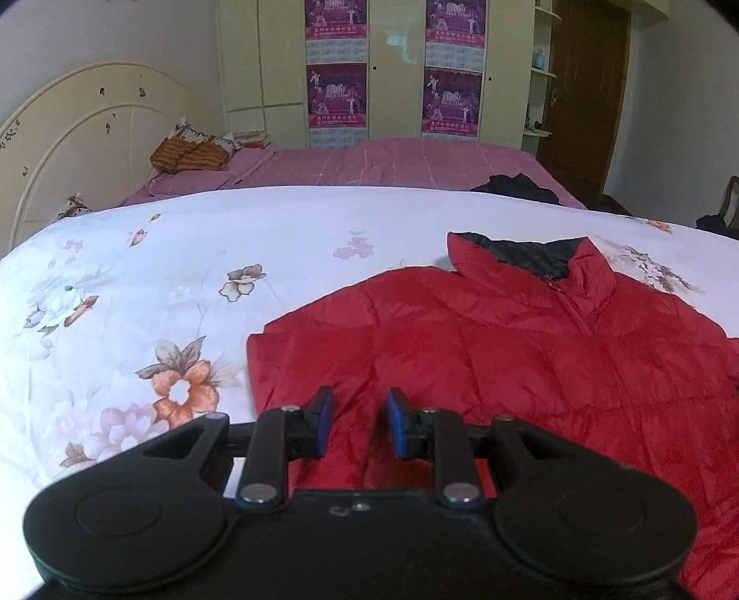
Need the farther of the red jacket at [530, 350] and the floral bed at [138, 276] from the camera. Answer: the floral bed
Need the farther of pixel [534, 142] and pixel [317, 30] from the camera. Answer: pixel [534, 142]
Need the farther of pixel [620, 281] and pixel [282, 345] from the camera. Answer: pixel [620, 281]
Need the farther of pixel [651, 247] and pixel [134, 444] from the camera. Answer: pixel [651, 247]
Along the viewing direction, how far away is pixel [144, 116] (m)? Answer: approximately 1.110 m
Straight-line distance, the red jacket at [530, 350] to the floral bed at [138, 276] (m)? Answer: approximately 0.369 m
